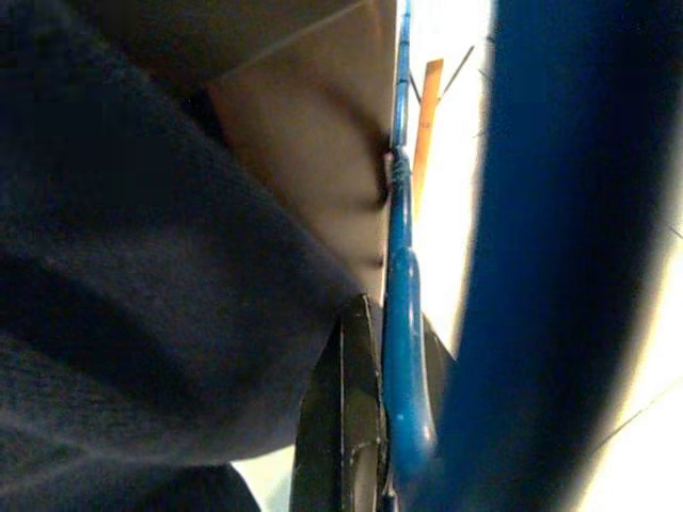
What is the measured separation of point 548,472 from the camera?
2.46 inches

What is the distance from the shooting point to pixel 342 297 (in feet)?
0.314

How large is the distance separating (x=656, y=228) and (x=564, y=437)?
0.110ft

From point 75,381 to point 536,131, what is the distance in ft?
0.247

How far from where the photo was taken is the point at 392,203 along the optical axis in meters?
0.092

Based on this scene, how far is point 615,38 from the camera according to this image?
6.2 cm

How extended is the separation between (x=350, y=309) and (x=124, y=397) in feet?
0.134

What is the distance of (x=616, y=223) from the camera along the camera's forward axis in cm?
6.2

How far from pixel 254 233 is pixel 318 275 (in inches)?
0.70

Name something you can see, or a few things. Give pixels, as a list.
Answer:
- blue hanger [403,319]

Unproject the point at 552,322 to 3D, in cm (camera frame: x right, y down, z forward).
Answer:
(3.0, 1.0, 6.2)

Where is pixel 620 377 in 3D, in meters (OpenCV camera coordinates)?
(0.042, 0.019, 0.065)

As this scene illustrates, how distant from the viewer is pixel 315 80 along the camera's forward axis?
7.1cm

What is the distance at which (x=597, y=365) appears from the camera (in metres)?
0.063

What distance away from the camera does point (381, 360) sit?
0.072 metres

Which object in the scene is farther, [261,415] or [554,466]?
[261,415]

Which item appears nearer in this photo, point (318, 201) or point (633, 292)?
point (633, 292)

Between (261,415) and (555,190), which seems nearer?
(555,190)
